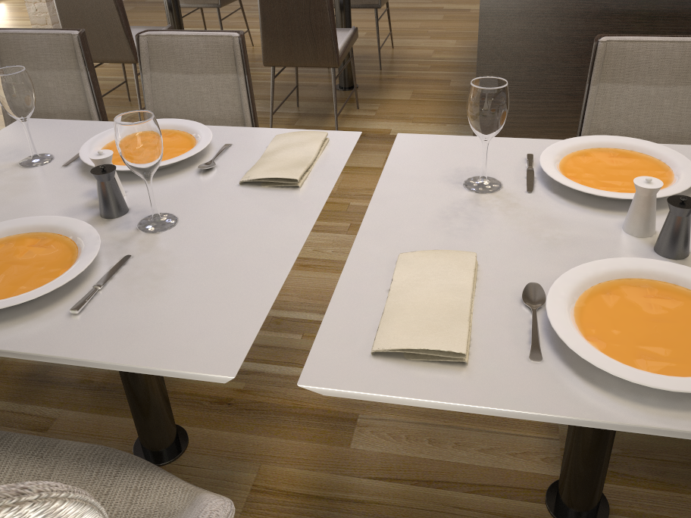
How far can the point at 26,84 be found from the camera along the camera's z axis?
156 centimetres

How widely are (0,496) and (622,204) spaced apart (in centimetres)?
123

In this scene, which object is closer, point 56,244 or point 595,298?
point 595,298

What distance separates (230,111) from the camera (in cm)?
220

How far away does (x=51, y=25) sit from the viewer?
607 cm

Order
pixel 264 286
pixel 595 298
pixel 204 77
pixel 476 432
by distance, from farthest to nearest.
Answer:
pixel 204 77, pixel 476 432, pixel 264 286, pixel 595 298

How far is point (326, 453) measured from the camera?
71.9 inches

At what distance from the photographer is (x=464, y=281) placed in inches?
44.0

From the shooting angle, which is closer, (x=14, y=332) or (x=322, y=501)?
(x=14, y=332)

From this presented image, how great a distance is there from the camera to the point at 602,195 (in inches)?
51.8

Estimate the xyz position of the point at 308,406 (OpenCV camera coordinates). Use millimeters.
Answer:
(-107, 430, 1976)

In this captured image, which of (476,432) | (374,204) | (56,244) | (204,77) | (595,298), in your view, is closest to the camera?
(595,298)

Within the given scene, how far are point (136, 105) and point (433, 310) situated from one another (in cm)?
368

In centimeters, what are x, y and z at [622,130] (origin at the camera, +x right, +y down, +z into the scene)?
(81, -38, 194)

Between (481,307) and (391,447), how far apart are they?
0.86 metres

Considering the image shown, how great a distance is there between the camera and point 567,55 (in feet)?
9.49

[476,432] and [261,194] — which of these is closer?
[261,194]

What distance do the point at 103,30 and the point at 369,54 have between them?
2.06m

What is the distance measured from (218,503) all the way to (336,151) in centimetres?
94

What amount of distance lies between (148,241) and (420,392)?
2.17 ft

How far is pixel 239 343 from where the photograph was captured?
1.04m

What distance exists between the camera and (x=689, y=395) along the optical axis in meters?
0.90

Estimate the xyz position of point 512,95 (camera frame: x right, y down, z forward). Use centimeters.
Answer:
(76, -75, 304)
